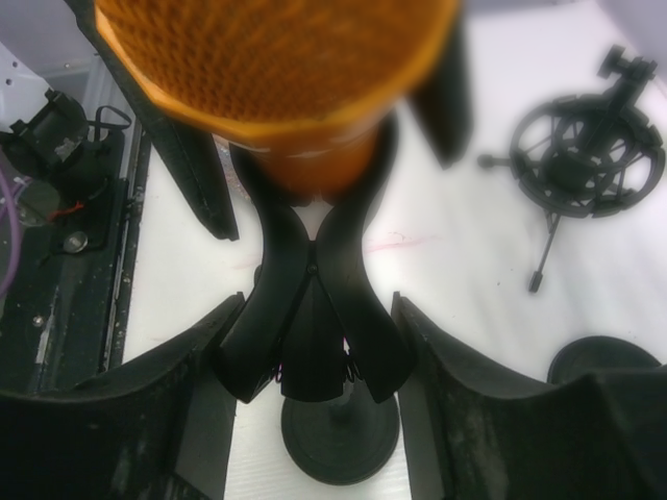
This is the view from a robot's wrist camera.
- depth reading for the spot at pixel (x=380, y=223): 49 cm
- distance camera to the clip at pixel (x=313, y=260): 11 cm
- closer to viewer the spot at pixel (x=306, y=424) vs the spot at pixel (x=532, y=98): the spot at pixel (x=306, y=424)
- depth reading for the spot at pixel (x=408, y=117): 56 cm
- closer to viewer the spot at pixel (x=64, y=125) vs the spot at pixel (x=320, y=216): the spot at pixel (x=320, y=216)
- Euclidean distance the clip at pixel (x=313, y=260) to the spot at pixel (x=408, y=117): 50 cm
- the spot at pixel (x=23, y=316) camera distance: 46 cm
